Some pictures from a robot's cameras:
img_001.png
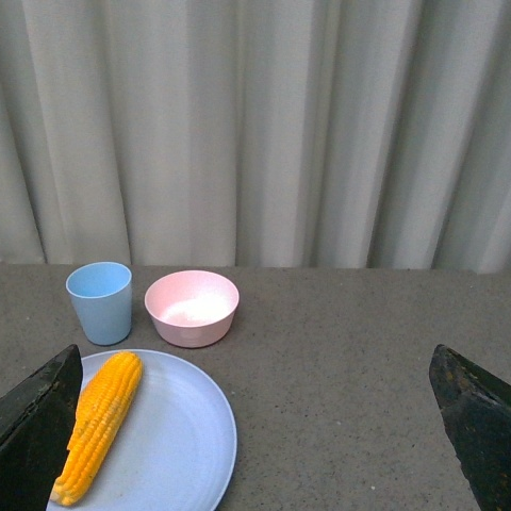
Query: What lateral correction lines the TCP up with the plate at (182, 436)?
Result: left by 1.5 inches
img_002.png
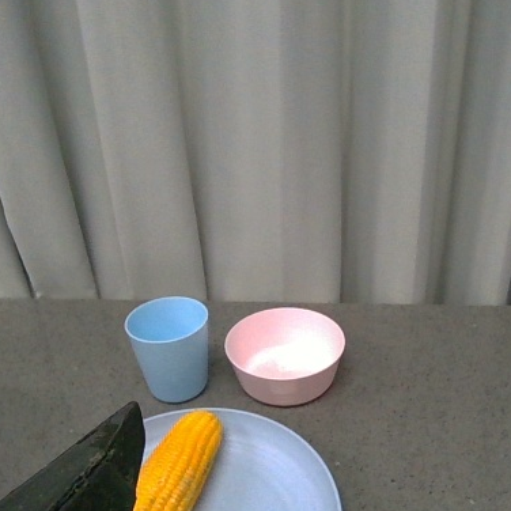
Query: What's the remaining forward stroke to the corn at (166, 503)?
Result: 6.9 inches
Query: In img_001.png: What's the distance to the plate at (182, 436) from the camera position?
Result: 16.0 inches
